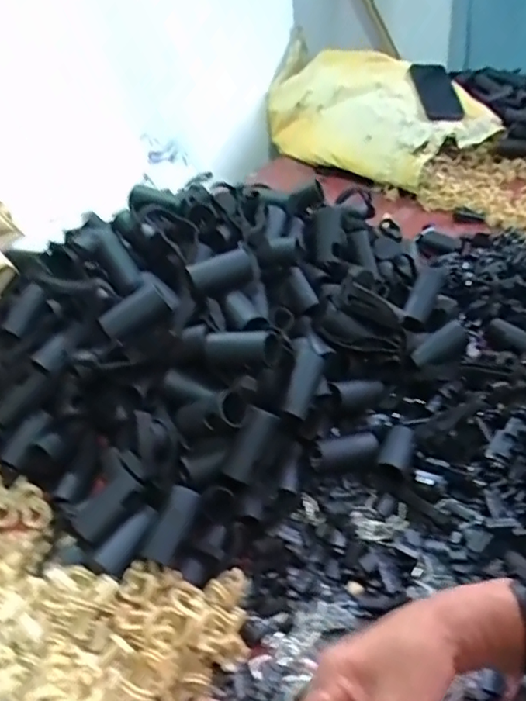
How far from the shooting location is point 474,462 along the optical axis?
1.644 feet

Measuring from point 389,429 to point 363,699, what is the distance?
275mm

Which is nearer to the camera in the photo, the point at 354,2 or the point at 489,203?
the point at 489,203

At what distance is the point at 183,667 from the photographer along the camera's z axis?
389mm

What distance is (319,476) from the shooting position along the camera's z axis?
0.531 meters

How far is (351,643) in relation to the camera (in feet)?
1.105

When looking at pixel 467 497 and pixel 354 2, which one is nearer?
pixel 467 497

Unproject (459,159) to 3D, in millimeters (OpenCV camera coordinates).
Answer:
(367, -357, 1048)

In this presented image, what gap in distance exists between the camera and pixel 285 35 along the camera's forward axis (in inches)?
52.93

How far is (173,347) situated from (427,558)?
0.280 metres

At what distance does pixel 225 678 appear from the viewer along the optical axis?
40.7 centimetres

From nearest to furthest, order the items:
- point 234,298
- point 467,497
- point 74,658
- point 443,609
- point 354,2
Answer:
point 443,609
point 74,658
point 467,497
point 234,298
point 354,2

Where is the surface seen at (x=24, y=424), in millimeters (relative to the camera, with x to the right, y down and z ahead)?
(-239, 74, 562)

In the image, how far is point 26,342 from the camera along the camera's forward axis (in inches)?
23.17

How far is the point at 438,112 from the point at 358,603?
104.6cm

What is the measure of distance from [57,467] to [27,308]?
0.547 feet

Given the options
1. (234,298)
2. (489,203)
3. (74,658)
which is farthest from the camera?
(489,203)

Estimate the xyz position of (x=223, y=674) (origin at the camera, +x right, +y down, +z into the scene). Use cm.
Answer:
(-2.9, 23.5, 40.7)

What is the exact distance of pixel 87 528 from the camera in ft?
1.491

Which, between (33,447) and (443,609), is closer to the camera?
(443,609)

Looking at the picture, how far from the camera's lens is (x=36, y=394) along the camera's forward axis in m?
0.563

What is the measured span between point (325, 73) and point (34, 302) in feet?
2.949

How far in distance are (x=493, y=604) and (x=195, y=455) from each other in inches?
9.99
